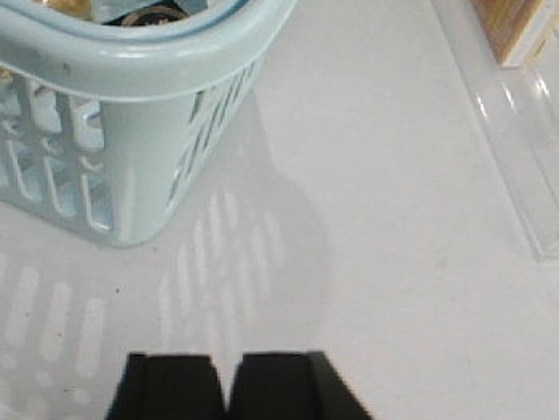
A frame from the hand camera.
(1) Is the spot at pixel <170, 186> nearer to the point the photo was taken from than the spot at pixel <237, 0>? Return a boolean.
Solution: false
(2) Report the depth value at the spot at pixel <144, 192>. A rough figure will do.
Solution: 35 centimeters
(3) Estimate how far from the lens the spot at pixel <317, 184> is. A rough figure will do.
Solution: 46 centimeters
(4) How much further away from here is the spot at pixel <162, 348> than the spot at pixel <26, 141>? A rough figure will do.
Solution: 5 centimeters
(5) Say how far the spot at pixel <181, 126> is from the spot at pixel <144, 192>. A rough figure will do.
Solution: 5 centimeters
